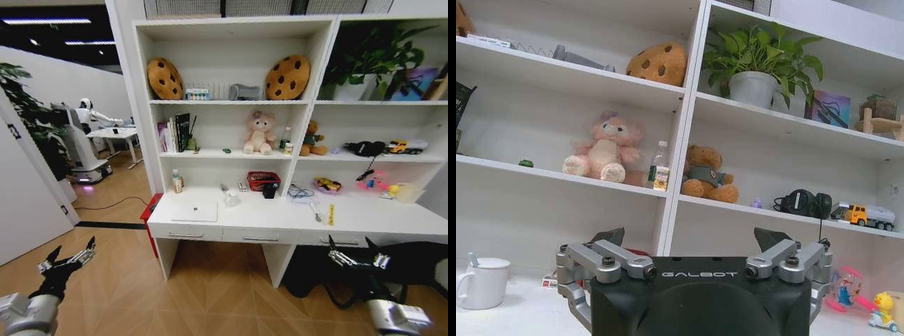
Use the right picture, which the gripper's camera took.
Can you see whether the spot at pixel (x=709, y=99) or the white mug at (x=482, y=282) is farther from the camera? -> Probably the spot at pixel (x=709, y=99).
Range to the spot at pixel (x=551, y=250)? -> Estimated at 100.4 centimeters.
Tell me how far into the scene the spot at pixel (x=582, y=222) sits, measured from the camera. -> 103.4 centimeters.
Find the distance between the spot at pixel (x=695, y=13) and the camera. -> Maybe 100.9 centimeters.
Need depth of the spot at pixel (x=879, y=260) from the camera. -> Estimated at 119.1 centimeters.
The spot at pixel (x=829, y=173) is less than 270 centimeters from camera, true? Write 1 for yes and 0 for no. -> 1
